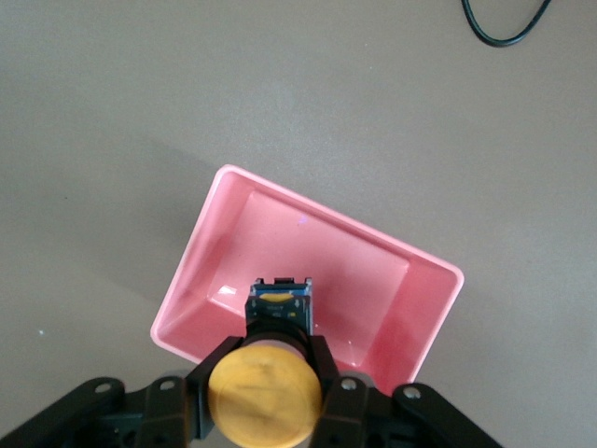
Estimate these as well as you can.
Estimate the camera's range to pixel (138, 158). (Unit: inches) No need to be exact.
10 inches.
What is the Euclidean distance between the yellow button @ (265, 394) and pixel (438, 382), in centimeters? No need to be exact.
20 centimeters.
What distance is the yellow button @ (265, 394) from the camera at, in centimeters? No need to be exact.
11 centimeters.
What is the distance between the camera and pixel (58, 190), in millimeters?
266 millimeters.
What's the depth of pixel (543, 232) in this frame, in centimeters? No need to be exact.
26 centimeters.
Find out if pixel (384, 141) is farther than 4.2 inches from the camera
Yes.
